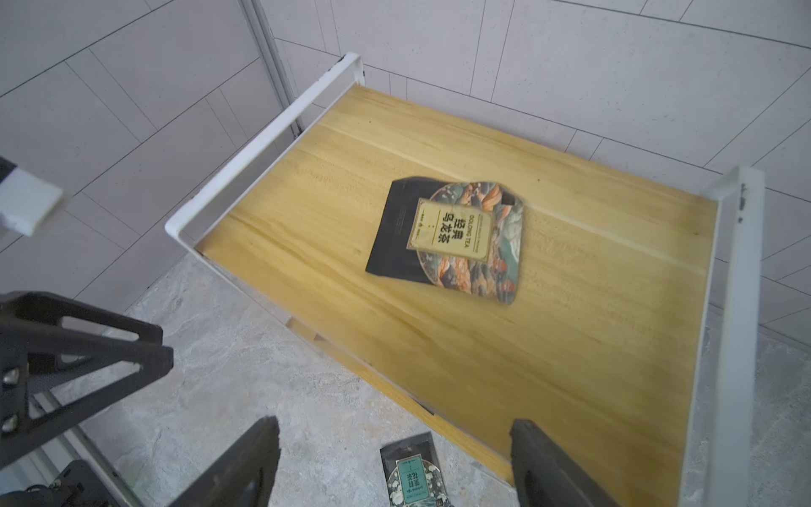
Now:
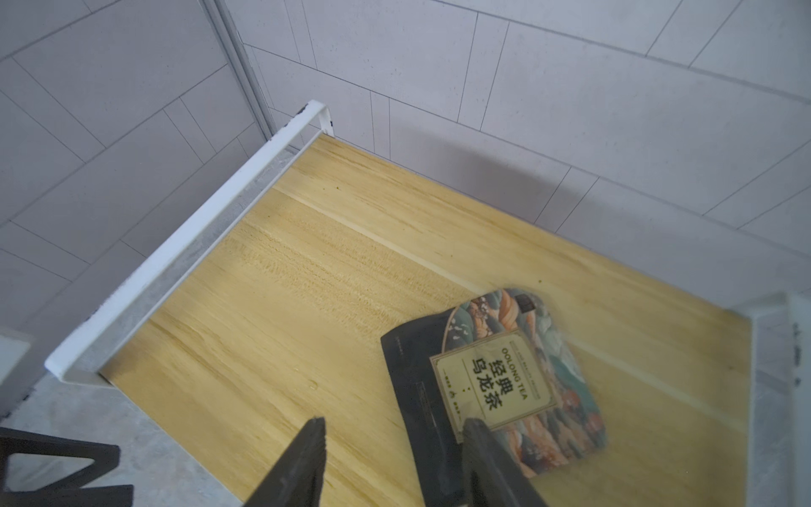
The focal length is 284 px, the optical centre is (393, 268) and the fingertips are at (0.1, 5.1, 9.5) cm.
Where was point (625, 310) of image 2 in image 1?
[609, 197]
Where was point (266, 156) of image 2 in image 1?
[314, 92]
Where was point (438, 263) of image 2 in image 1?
[453, 170]
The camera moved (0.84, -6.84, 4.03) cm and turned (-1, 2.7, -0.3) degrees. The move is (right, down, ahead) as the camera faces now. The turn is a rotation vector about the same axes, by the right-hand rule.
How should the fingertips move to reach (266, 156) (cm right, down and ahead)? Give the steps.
Same point in image 1: (314, 92)
Lens distortion: small, but non-square pixels can throw off triangulation
Depth ≈ 18.0 cm
Right of the camera ≈ -8.0 cm
Down from the camera ≈ -6.7 cm
From the fingertips = (right, down, depth) - fingertips = (-8.0, -6.7, 18.0) - (0.1, 5.1, 9.5) = (-8.1, -11.8, 8.5) cm
Would the fingertips close on that exact spot? no
